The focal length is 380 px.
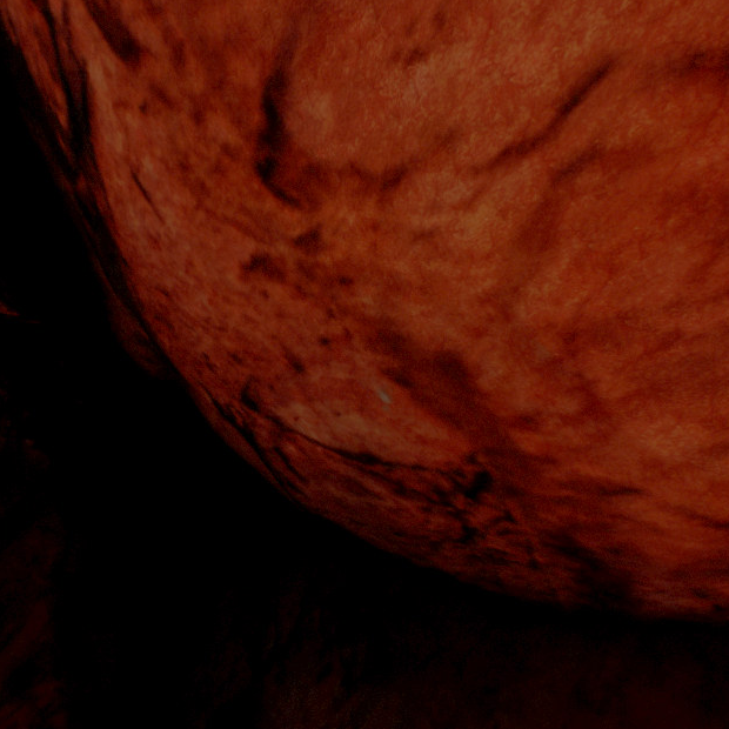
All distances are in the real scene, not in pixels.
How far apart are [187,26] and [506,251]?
244 centimetres

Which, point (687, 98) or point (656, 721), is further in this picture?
point (656, 721)

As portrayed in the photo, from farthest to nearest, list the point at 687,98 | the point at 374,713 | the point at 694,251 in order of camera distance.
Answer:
1. the point at 374,713
2. the point at 694,251
3. the point at 687,98

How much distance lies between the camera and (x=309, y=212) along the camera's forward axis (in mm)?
2533

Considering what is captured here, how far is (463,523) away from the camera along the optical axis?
11.2ft

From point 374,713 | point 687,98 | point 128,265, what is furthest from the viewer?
point 128,265

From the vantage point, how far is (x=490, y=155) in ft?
5.87

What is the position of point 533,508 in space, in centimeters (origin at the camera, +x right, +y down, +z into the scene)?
(121, 104, 272)

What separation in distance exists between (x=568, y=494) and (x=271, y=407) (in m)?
3.12

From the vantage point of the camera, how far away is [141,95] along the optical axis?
2942 millimetres

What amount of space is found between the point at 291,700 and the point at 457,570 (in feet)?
8.41

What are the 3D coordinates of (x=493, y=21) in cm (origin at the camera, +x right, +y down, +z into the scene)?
(55, -146, 158)

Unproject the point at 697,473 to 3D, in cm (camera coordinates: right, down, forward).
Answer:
(169, 55, 191)

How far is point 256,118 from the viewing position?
239 cm

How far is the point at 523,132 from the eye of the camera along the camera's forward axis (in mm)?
1689

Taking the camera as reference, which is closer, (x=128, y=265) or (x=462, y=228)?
(x=462, y=228)

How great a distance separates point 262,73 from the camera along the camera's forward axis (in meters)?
2.20

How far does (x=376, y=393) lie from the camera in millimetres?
3100

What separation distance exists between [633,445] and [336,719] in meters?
4.31

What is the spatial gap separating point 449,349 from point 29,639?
5.54 m

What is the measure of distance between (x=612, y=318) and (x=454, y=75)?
1.36 metres

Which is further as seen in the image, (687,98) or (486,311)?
(486,311)

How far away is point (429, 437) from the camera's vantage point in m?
2.99
